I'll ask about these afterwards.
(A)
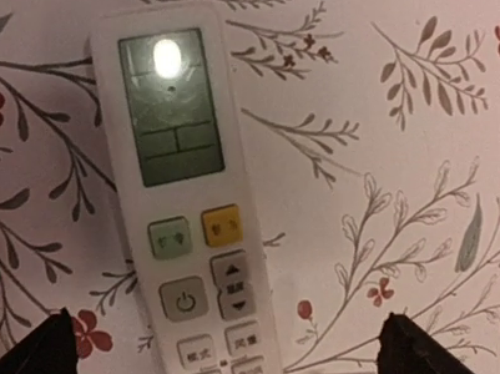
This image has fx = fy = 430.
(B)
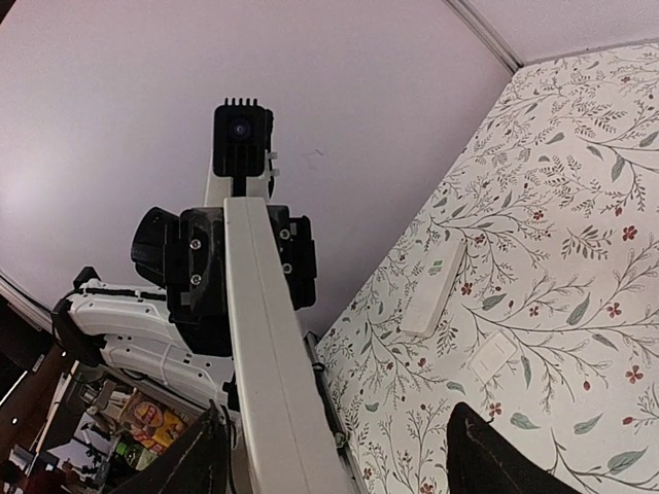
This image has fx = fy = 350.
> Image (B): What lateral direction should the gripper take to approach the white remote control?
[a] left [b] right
[b]
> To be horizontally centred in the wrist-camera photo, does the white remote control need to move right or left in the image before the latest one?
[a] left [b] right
[b]
